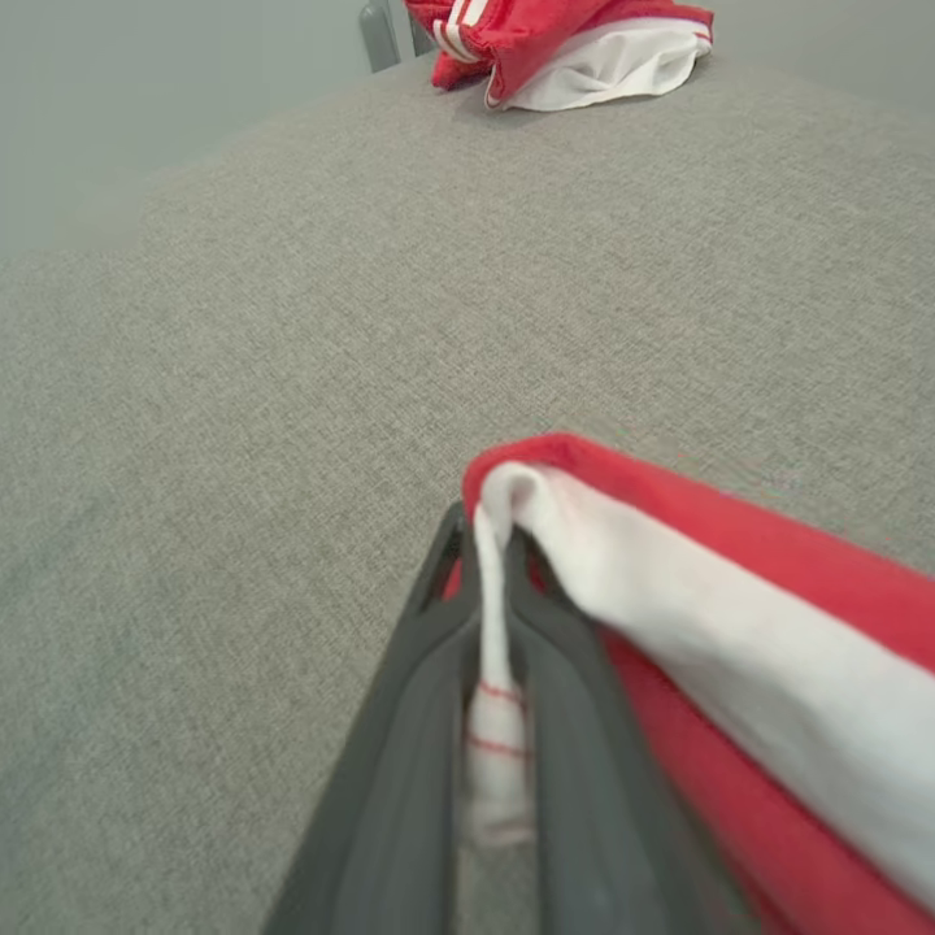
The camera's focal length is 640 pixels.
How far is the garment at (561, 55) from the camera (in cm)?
33.8
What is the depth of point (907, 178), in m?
0.243
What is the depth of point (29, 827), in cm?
15.9
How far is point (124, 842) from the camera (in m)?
0.150
